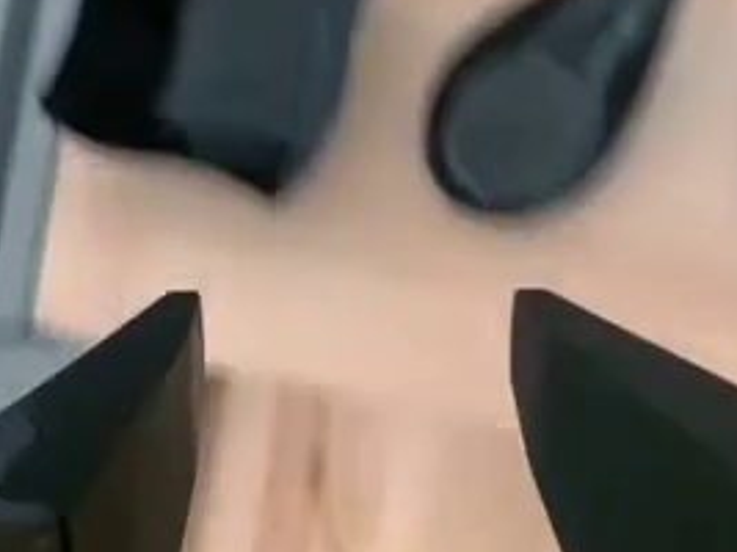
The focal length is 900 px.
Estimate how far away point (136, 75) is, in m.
0.27
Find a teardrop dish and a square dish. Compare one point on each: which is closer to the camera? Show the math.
Teardrop dish: pixel (567, 92), depth ≈ 23.2 cm
Square dish: pixel (219, 26), depth ≈ 26.2 cm
Comparison: 23.2 < 26.2
Closer to the camera: teardrop dish
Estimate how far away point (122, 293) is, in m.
0.28
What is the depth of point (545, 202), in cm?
23.7
